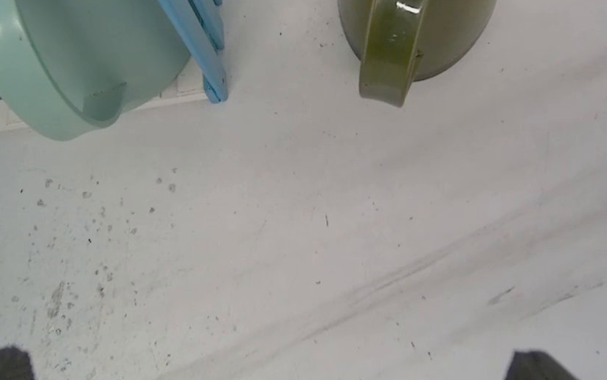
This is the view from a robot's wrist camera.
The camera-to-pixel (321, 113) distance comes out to 332 mm.
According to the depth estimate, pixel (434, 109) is 324 mm from the camera.
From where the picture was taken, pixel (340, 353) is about 302 mm away.
